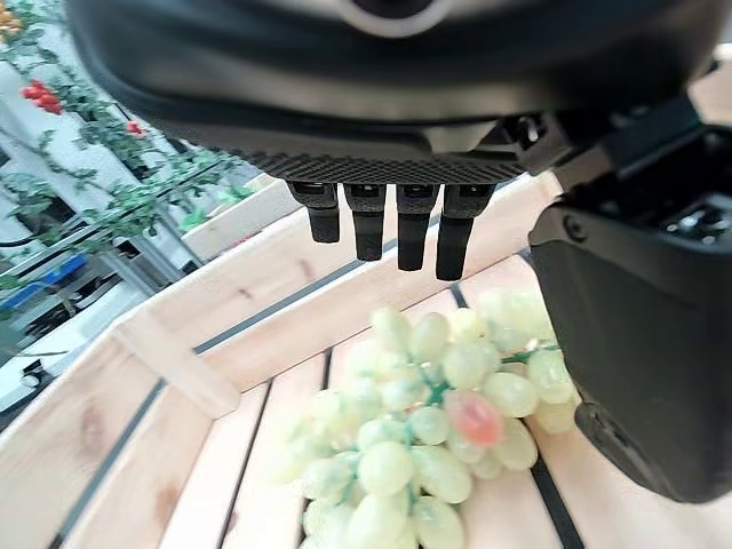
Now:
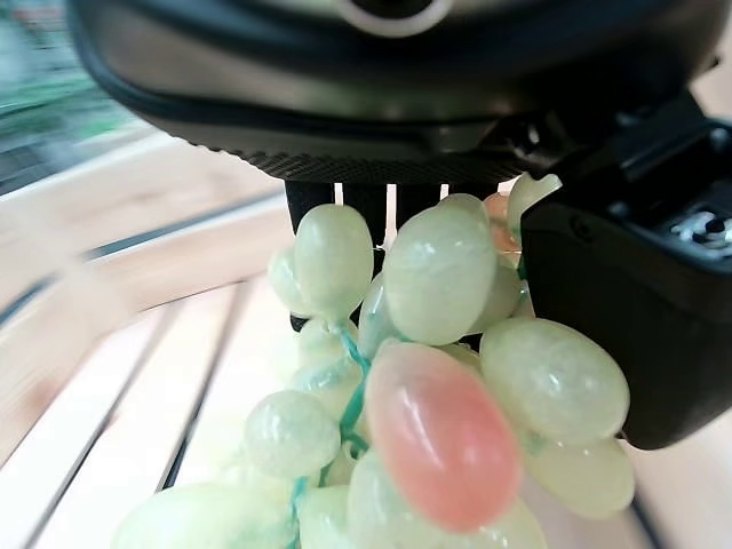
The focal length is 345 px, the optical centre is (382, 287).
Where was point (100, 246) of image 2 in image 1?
[208, 338]
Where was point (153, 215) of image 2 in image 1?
[248, 304]
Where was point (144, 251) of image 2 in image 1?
[244, 336]
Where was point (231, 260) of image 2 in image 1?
[318, 332]
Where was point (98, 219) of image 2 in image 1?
[205, 315]
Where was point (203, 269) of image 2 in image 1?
[294, 344]
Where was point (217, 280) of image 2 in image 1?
[309, 352]
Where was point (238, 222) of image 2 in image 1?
[320, 297]
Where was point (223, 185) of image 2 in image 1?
[304, 268]
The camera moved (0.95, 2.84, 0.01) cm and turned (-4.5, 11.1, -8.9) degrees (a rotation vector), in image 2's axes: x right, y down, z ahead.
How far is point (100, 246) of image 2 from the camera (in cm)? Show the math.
In image 1: (208, 338)
Lens distortion: small
With the camera's turn undone = (208, 338) rotated by (4.5, -11.1, 8.9) degrees = (111, 279)
Parallax in y = 279 - 246 = 33 px
Pixels from centre = 279 - 287 = -8 px
Depth = (focal length * move down - pixels from centre * move ahead) / parallax = (345 * 2.84 - (-8) * 0.01) / 33 = (979.8 - (-0.08)) / 33 = 979.88 / 33 = 29.7 cm
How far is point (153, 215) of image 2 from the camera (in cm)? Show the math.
In image 1: (248, 304)
Lens distortion: small
With the camera's turn undone = (248, 304) rotated by (4.5, -11.1, 8.9) degrees = (165, 249)
Parallax in y = 249 - 215 = 34 px
Pixels from centre = 249 - 287 = -38 px
Depth = (focal length * move down - pixels from centre * move ahead) / parallax = (345 * 2.84 - (-38) * 0.01) / 34 = (979.8 - (-0.38)) / 34 = 980.18 / 34 = 28.8 cm
